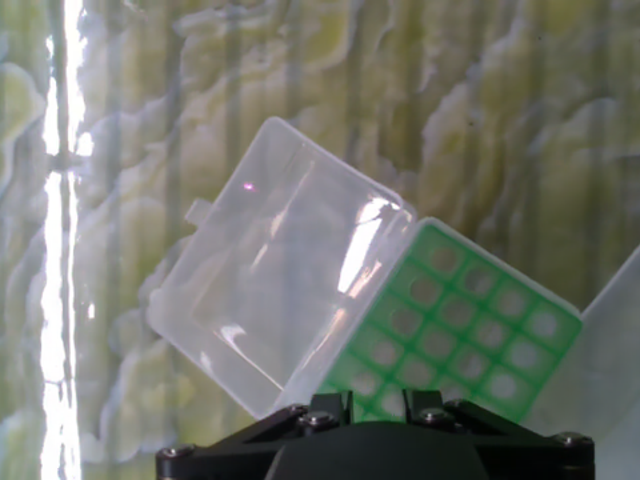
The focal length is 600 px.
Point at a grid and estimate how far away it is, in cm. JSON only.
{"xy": [464, 334], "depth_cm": 26.7}
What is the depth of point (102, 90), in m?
0.40
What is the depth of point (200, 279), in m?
0.40
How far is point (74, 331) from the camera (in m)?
0.41
